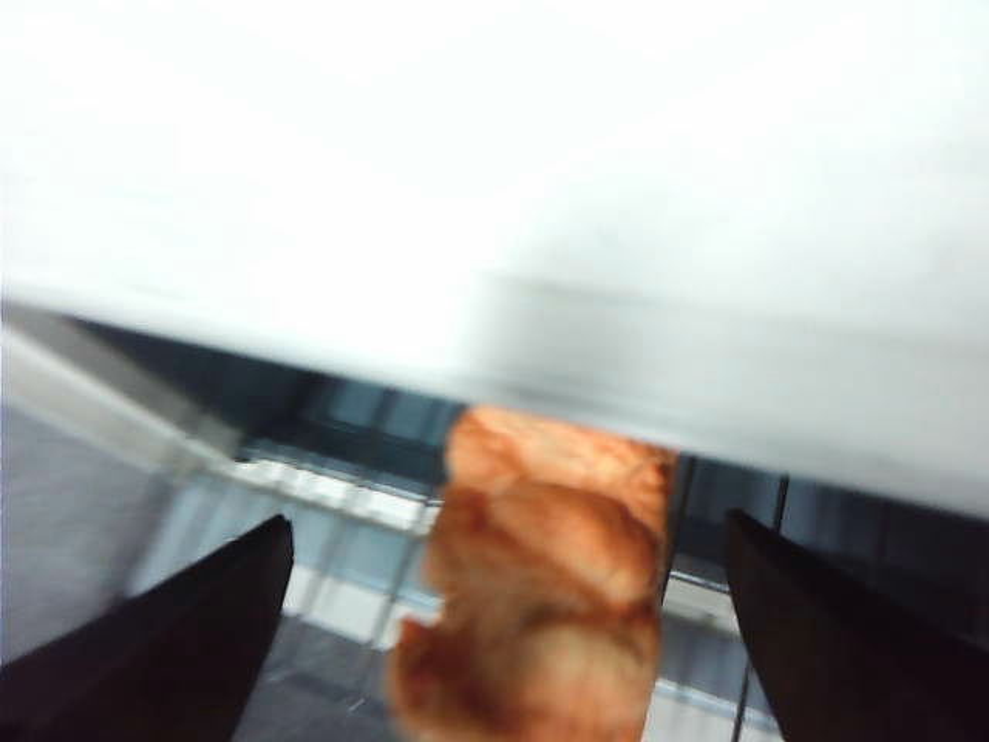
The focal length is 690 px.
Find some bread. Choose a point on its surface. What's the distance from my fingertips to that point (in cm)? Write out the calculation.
Where the fingertips would meet: at (512, 536), depth ~ 12.3 cm
Bread: at (543, 605), depth ~ 9.1 cm
Ahead = object depth - fingertip depth = 9.1 - 12.3 = -3.2 cm
Right of the fingertips ~ 0.4 cm
Down from the fingertips ~ 0.1 cm
Straight-line distance = sqrt(ahead**2 + right**2 + down**2) = sqrt((-3.2)**2 + 0.4**2 + 0.1**2) = 3.2 cm
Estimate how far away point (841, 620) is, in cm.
8.6
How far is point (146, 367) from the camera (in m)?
0.223
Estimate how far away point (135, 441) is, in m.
0.253
